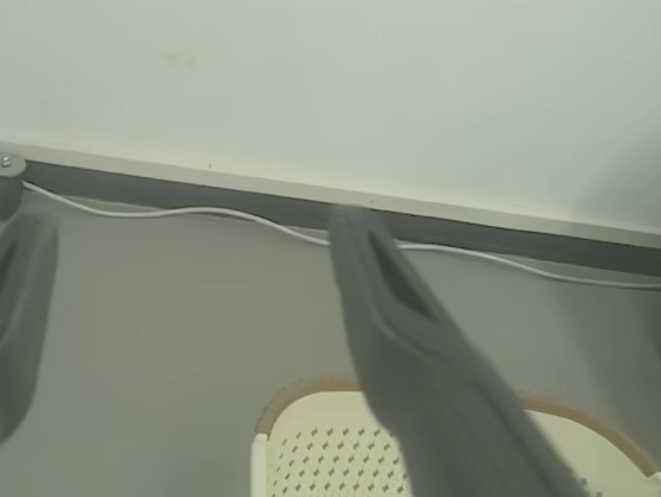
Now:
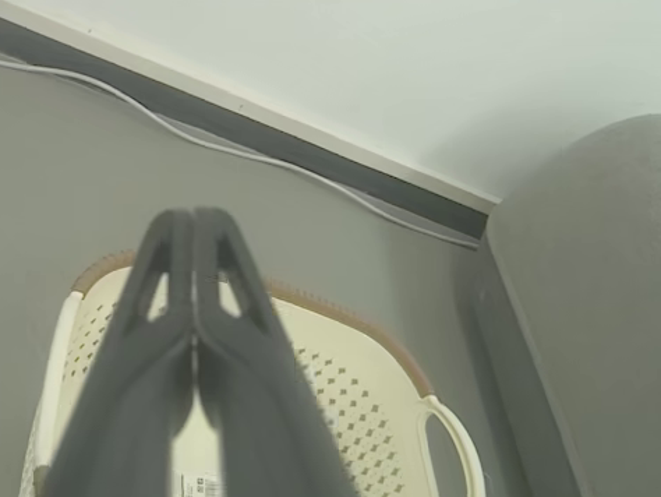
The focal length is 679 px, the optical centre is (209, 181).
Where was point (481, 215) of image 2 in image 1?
[659, 252]
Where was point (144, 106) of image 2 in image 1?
[277, 223]
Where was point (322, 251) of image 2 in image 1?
[494, 330]
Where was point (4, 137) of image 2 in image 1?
[157, 285]
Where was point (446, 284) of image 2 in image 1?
[639, 335]
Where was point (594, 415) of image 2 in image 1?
out of view
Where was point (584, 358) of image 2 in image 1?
out of view
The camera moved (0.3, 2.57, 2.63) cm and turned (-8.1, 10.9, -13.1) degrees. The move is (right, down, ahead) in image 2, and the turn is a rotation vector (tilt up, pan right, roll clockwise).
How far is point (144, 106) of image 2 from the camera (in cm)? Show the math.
Match in image 1: (277, 223)
Lens distortion: small
Without the rotation = (277, 223) rotated by (8.1, -10.9, 13.1) degrees = (148, 127)
Disparity in y = 127 - 106 = 21 px
Pixels from centre = 127 - 181 = -54 px
Depth = (focal length · move down - pixels from centre · move ahead) / disparity = (679 · 2.57 - (-54) · 2.63) / 21 = (1745.03 - (-142.02)) / 21 = 1887.05 / 21 = 89.9 cm
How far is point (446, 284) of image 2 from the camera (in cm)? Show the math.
Match in image 1: (639, 335)
Lens distortion: too large to triangulate
Estimated depth ≈ 93.6 cm
